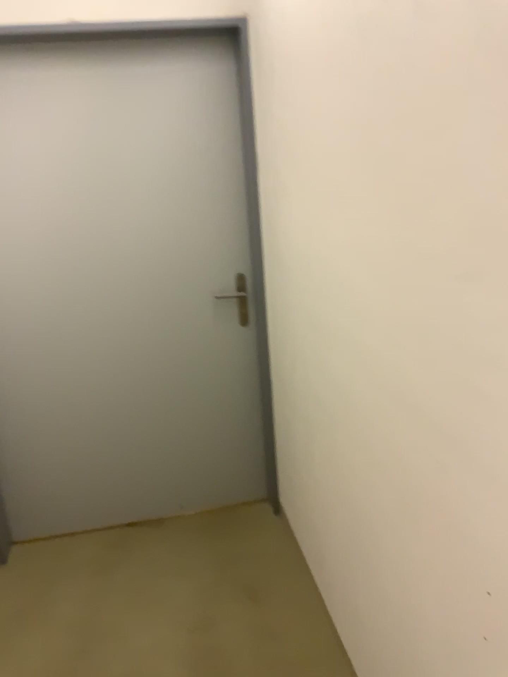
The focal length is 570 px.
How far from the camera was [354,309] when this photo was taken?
132 cm

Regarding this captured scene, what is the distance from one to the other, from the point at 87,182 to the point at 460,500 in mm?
1783

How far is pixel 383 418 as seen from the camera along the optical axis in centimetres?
123

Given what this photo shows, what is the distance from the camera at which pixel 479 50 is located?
75cm

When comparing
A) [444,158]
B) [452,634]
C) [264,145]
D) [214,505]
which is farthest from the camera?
[214,505]

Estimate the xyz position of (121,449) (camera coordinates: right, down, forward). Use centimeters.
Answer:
(-57, 52, 248)

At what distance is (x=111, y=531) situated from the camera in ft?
8.26

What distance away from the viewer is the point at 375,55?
1062 mm

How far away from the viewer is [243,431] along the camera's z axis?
2566 mm

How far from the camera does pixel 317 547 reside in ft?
6.36

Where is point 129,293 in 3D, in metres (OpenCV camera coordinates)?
(-0.50, -0.15, 2.31)

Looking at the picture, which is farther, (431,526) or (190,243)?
(190,243)

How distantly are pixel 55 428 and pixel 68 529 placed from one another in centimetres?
48

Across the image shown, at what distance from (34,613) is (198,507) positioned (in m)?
0.80

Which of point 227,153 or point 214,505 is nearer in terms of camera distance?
point 227,153

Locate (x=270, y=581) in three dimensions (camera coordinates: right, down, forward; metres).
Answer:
(0.06, 0.95, 2.14)

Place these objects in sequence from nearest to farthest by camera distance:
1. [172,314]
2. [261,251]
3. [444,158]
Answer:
[444,158] < [261,251] < [172,314]

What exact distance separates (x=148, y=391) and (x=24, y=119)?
116cm

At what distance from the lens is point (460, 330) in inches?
34.4

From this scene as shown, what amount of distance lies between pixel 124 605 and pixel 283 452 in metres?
0.82

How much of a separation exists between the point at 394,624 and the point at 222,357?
1.36 m

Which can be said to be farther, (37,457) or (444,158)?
(37,457)

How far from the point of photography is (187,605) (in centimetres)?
206
